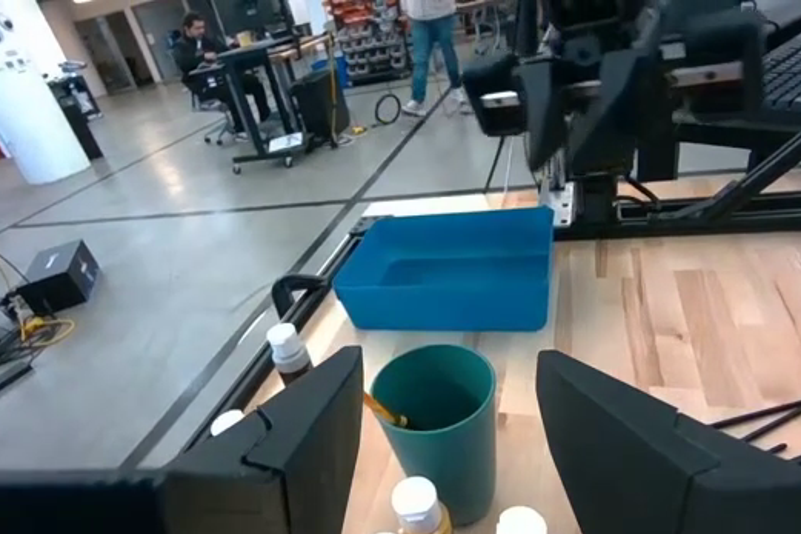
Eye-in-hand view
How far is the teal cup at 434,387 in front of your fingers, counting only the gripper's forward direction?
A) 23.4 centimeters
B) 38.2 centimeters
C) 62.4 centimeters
A
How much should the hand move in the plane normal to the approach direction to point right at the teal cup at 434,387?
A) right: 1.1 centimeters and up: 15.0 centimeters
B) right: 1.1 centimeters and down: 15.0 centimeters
B
